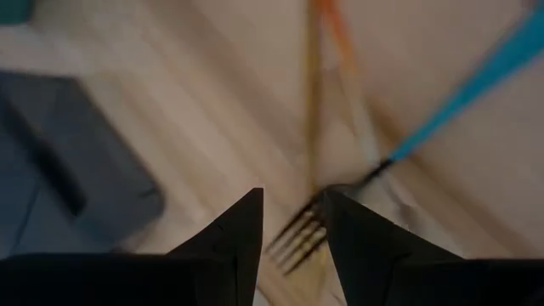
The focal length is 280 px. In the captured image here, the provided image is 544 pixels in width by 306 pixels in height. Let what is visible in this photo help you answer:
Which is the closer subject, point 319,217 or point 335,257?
point 335,257

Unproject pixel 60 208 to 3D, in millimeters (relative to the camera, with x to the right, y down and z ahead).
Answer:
(-244, 60, 312)

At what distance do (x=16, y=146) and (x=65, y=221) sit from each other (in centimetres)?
10.3

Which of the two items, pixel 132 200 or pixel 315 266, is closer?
pixel 315 266

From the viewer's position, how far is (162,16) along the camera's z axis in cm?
20.7

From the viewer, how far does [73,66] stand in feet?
0.889

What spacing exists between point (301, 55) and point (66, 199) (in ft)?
1.043

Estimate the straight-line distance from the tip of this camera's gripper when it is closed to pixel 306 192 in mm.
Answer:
81

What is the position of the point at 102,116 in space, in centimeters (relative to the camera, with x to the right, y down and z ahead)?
(-16.6, -3.8, 26.5)

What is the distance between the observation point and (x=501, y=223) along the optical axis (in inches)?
5.59

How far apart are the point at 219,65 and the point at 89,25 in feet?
0.482

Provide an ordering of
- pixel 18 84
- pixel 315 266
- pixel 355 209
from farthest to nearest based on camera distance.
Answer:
pixel 18 84, pixel 315 266, pixel 355 209

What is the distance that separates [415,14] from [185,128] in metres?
0.175

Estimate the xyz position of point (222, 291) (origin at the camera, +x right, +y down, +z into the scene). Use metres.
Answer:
(-0.009, 0.024, 0.048)

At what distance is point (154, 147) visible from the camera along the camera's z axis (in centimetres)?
24.8

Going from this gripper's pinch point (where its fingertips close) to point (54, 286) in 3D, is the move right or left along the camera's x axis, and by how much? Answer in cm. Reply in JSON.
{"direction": "left", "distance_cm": 3.8}

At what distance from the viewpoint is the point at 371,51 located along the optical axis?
0.493 ft

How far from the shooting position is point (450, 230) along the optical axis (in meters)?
0.154

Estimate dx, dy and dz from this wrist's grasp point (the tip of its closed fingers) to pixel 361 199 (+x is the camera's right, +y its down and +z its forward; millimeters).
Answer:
(45, 8, 63)

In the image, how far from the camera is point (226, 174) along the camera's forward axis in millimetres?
217

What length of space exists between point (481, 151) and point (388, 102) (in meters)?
0.052

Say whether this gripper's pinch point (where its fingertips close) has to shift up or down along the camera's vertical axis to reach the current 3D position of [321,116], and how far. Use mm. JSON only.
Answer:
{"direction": "up", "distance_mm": 43}

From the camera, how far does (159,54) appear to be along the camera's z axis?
21.8 cm

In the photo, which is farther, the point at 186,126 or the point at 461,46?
the point at 186,126

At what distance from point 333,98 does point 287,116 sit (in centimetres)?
3.2

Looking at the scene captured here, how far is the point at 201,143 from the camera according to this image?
221mm

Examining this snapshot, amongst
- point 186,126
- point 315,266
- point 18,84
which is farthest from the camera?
point 18,84
